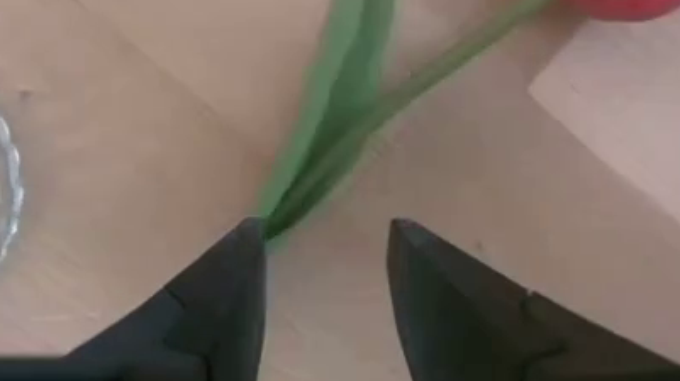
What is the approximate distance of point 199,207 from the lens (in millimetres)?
126

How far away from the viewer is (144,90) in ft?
0.388

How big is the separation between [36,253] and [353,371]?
8.3cm

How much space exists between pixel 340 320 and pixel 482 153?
52 millimetres

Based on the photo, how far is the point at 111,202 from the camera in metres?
0.124

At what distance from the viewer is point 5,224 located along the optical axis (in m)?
0.122

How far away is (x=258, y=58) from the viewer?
11.9 centimetres

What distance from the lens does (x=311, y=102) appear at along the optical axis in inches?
4.69

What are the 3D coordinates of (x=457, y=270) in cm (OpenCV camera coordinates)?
(1.6, 1.1, 8.1)

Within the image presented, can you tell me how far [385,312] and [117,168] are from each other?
2.84 inches

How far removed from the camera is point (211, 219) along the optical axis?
0.416ft

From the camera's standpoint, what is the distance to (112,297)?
129 millimetres

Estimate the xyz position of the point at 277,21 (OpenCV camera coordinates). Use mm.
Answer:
(-14, -37, 117)

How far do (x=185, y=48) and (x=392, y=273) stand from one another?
2.57 inches

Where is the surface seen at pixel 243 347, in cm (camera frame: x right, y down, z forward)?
(-1.4, 2.2, 7.7)

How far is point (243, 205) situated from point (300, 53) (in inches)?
1.48

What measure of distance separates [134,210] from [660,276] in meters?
0.124

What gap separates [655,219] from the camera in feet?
0.441
